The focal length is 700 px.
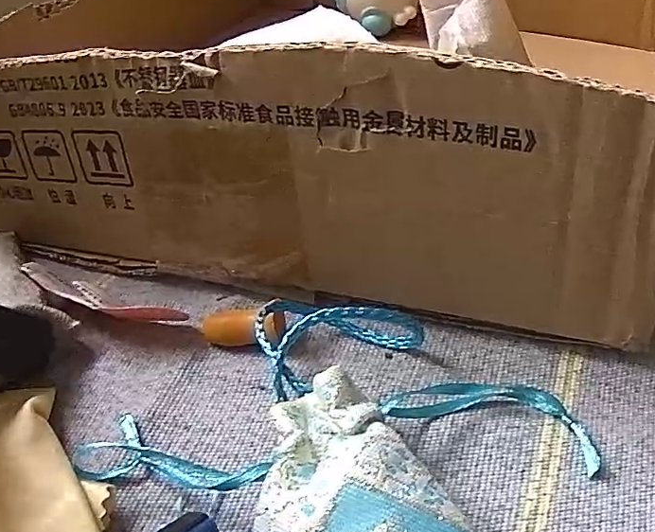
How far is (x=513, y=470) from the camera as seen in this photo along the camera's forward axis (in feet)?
0.52

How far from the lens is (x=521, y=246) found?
0.553ft

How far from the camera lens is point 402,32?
36.1 cm

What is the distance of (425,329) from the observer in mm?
198

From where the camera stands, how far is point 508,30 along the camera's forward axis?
0.23 meters

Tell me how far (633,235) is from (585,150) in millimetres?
24

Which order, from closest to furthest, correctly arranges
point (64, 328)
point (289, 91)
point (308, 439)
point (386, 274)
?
point (308, 439), point (289, 91), point (386, 274), point (64, 328)

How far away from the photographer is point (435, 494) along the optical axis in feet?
0.45

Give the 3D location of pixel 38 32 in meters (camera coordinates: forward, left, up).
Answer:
(0.267, 0.123, 0.099)

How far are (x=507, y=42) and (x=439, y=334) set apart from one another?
108 millimetres

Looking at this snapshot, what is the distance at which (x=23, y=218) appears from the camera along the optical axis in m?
0.24

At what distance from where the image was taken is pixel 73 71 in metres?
0.19

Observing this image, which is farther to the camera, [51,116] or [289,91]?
[51,116]

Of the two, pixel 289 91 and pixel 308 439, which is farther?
pixel 289 91

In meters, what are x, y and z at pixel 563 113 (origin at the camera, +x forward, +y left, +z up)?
(0.143, -0.049, 0.034)

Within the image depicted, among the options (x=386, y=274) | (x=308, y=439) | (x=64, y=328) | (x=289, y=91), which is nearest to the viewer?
(x=308, y=439)

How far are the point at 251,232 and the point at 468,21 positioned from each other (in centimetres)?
10.4

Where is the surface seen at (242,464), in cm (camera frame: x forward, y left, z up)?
(16.8, 2.2, -4.8)

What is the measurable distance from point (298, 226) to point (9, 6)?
1.329ft

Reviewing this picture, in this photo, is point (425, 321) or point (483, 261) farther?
point (425, 321)

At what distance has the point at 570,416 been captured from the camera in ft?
0.55

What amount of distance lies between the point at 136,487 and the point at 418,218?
9.7 cm

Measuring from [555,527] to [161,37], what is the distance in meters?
0.30
